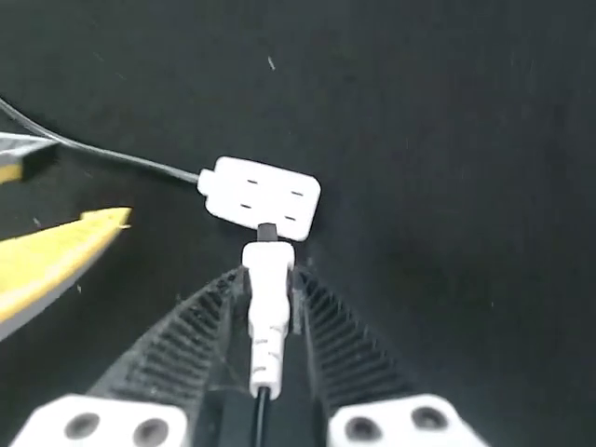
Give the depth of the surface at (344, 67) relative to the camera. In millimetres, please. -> Around 214 mm.
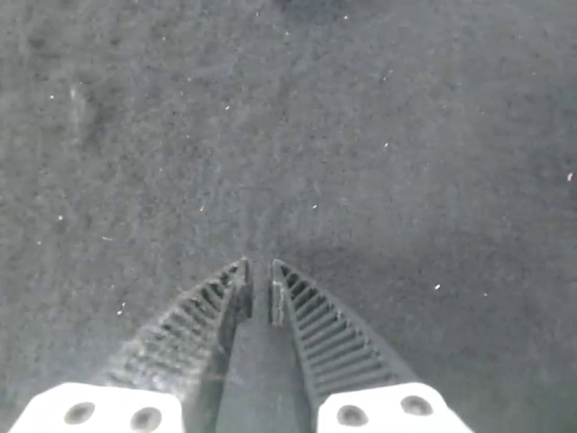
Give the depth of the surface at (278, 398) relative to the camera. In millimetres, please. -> Around 133 mm.
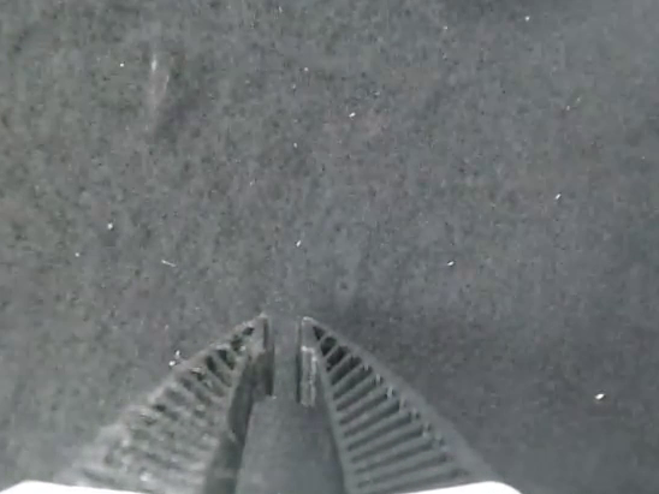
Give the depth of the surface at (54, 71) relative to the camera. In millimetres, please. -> Around 142 mm.
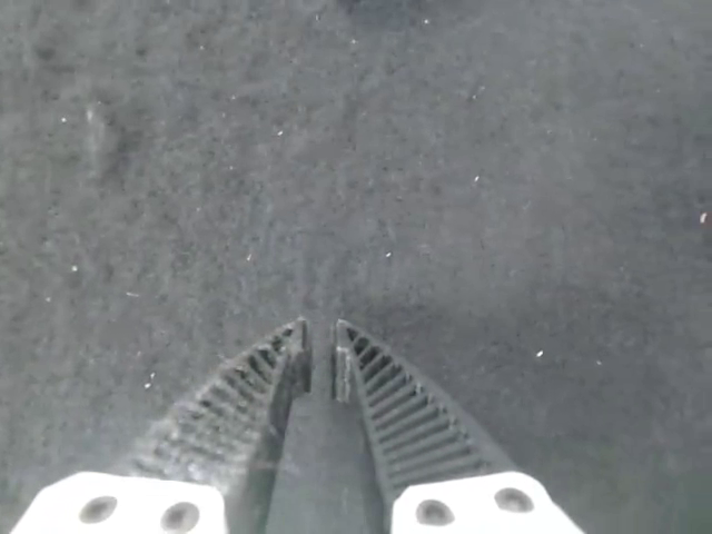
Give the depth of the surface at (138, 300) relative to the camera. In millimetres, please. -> Around 137 mm.
